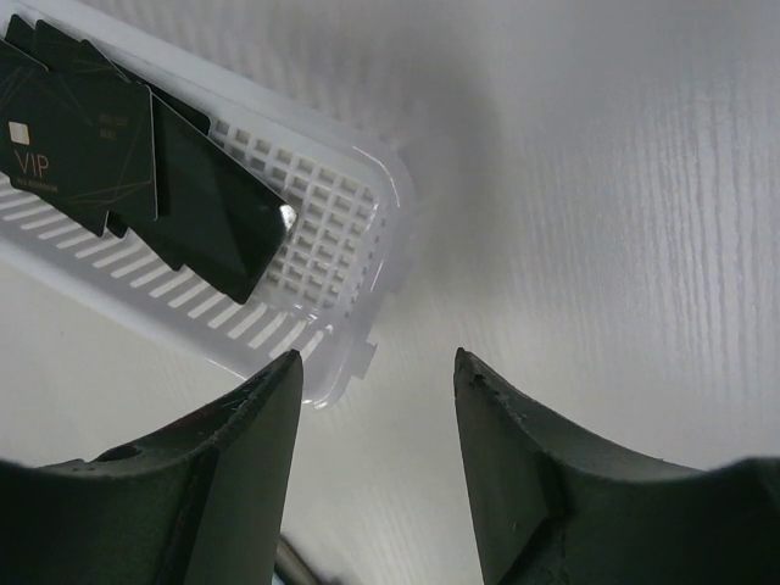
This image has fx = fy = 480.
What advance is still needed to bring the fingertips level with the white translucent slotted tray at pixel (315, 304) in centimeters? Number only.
5.3
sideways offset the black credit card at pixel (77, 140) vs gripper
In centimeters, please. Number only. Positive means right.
-13.2
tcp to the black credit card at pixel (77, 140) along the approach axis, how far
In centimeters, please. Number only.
10.5
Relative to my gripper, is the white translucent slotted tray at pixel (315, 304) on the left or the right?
left
